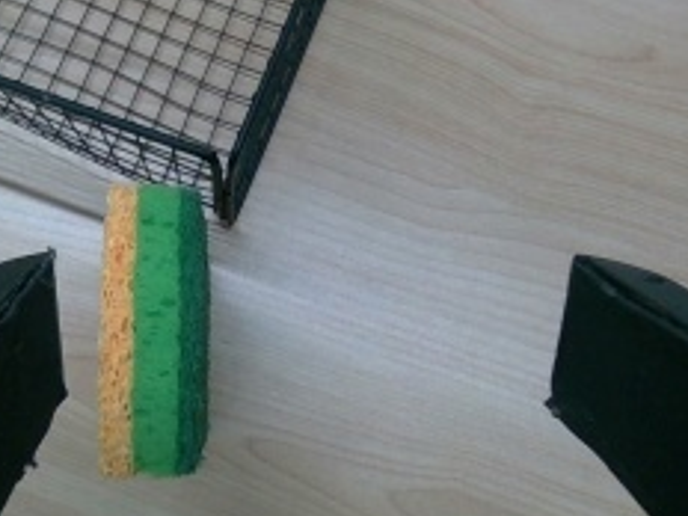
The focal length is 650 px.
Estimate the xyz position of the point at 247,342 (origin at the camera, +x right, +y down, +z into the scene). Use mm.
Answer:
(-39, 34, 258)

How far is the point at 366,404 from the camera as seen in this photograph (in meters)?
0.260

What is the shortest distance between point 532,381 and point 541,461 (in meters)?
0.031

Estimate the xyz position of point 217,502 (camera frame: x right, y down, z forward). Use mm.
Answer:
(-48, 94, 243)

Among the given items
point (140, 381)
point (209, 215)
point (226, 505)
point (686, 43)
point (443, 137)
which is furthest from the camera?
point (686, 43)

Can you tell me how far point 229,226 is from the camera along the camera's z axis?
26.7 centimetres

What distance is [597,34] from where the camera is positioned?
311 mm

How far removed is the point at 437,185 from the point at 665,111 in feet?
0.361

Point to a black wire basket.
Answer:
(277, 37)

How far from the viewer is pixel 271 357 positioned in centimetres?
25.8

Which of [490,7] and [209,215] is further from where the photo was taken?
[490,7]

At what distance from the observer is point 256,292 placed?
0.863 feet

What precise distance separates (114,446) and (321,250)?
133mm

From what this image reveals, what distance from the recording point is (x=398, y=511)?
0.253 metres

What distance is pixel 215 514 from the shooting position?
24.2 cm

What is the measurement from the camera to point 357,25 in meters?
0.295

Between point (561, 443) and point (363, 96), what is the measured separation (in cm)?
16.4

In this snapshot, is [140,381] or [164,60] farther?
[164,60]
